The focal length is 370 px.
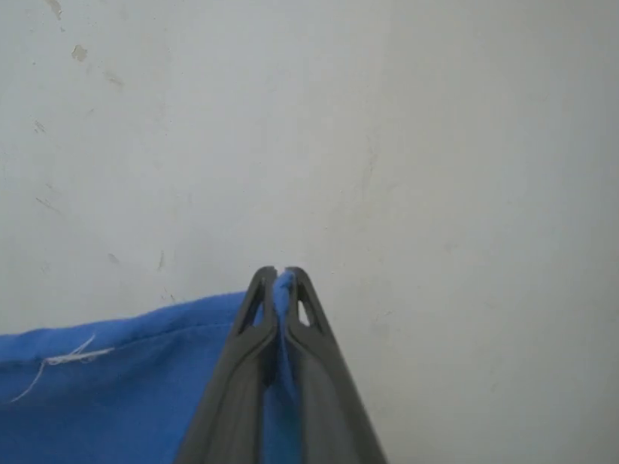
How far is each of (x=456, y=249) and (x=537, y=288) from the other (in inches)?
4.73

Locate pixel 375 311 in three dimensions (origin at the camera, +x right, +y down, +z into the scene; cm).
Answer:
(8.7, 10.6, 50.0)

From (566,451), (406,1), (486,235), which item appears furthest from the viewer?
(566,451)

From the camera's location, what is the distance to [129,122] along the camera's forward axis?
426mm

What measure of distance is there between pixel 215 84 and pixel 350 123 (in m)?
0.160

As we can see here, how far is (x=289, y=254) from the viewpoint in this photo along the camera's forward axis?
1.545 feet

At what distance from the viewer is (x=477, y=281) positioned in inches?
19.06

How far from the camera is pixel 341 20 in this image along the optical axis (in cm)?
39.8

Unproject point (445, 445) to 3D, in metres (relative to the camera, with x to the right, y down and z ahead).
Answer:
(0.208, 0.328, 0.579)

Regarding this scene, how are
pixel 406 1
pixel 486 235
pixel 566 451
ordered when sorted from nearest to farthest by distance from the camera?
pixel 406 1, pixel 486 235, pixel 566 451

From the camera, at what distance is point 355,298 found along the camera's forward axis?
19.41 inches

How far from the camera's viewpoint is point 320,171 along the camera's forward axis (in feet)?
1.445

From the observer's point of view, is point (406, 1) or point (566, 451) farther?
point (566, 451)

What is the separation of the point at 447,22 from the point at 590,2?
0.477ft

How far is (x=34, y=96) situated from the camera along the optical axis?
0.415 m

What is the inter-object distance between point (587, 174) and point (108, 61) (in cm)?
56.9

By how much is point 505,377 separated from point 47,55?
2.373 feet

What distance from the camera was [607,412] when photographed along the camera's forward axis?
555mm

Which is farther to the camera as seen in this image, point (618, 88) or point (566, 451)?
point (566, 451)

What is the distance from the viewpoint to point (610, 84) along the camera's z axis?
41.1 centimetres

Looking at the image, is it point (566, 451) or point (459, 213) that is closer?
point (459, 213)

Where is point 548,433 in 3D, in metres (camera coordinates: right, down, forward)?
(0.358, 0.303, 0.569)

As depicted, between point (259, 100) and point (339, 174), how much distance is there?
0.413 ft
